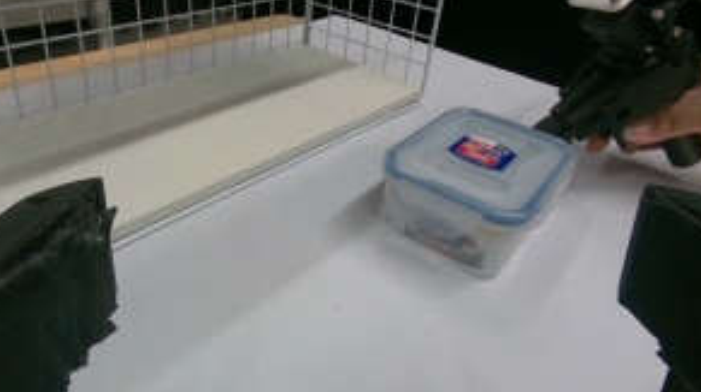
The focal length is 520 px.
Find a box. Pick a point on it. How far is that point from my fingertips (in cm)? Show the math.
Where the fingertips would meet: pixel (365, 212), depth ≈ 11.2 cm
Box: pixel (478, 171), depth ≈ 30.5 cm
Forward = object depth - fingertip depth = 30.5 - 11.2 = 19.3 cm
Right of the fingertips ≈ 8.4 cm
Down from the fingertips ≈ -1.2 cm
Straight-line distance = √(forward² + right² + down²) = √(19.3² + 8.4² + (-1.2)²) = 21.1 cm
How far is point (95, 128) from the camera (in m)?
0.377
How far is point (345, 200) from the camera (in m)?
0.355
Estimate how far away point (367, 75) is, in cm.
51.7
